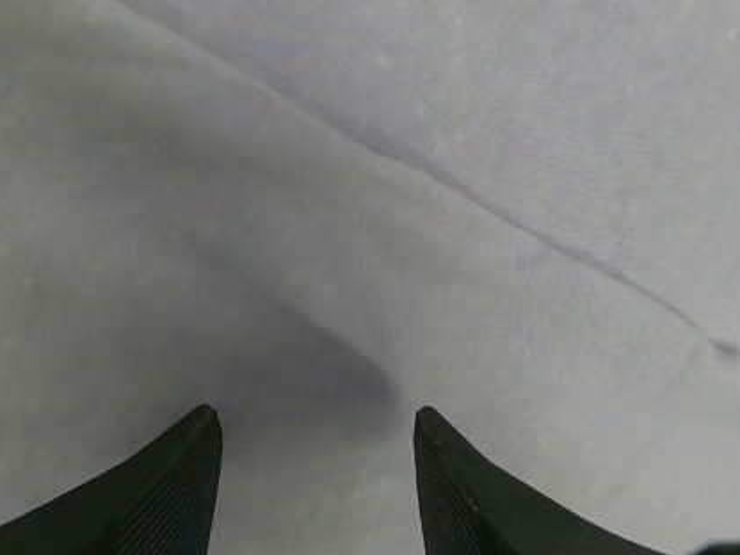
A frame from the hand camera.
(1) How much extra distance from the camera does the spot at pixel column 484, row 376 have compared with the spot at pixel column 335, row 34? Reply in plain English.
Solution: The range offset of the spot at pixel column 484, row 376 beyond the spot at pixel column 335, row 34 is 0.026 m.
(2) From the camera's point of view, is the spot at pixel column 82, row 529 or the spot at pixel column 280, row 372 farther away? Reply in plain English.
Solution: Between the spot at pixel column 280, row 372 and the spot at pixel column 82, row 529, the object deeper in the scene is the spot at pixel column 280, row 372.
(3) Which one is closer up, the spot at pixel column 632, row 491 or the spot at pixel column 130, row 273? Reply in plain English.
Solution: Depth-wise, of the spot at pixel column 632, row 491 and the spot at pixel column 130, row 273, the nearer is the spot at pixel column 130, row 273.
